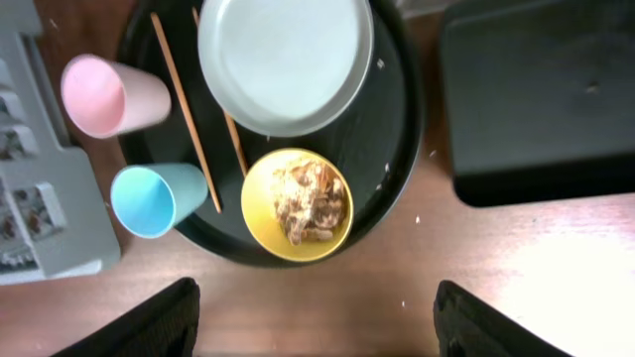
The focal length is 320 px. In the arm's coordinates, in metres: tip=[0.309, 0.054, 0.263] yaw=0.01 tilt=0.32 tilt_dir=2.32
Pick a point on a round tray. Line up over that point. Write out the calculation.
Round tray: pixel (369, 142)
Going straight down, the gripper lands at: (369, 163)
Offset right in the image ≈ -0.001 m
Offset up in the image ≈ 0.023 m
Image right, in the arm's axes = (cos(yaw), sin(yaw)) = (cos(0.01), sin(0.01)) = (1.000, 0.010)
Image up, in the arm's axes = (-sin(yaw), cos(yaw)) = (-0.010, 1.000)
Move = offset right · image right + offset up · image up = -0.001 · (1.000, 0.010) + 0.023 · (-0.010, 1.000) = (-0.001, 0.023) m
Target = tip + move = (0.309, 0.054) + (-0.001, 0.023) = (0.308, 0.077) m
Length of the move = √((-0.001)² + 0.023²) = 0.023 m
Lined up before moving (within 0.02 m)? 0.023 ≥ 0.02, so no
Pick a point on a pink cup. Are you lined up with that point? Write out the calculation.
Pink cup: pixel (115, 97)
Going straight down, the gripper lands at: (369, 163)
Offset right in the image ≈ -0.279 m
Offset up in the image ≈ 0.071 m
Image right, in the arm's axes = (cos(yaw), sin(yaw)) = (cos(0.01), sin(0.01)) = (1.000, 0.010)
Image up, in the arm's axes = (-sin(yaw), cos(yaw)) = (-0.010, 1.000)
Move = offset right · image right + offset up · image up = -0.279 · (1.000, 0.010) + 0.071 · (-0.010, 1.000) = (-0.280, 0.068) m
Target = tip + move = (0.309, 0.054) + (-0.280, 0.068) = (0.029, 0.122) m
Length of the move = √((-0.280)² + 0.068²) = 0.288 m
Lined up (within 0.02 m)? 0.288 ≥ 0.02, so no
